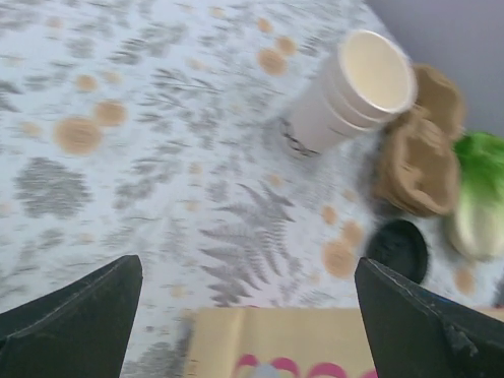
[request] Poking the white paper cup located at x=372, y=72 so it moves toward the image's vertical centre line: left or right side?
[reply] Right.
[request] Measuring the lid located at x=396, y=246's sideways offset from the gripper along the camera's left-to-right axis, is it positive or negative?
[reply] Positive.
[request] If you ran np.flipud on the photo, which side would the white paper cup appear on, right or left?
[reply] Right.
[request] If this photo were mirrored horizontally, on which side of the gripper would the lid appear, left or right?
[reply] Left.
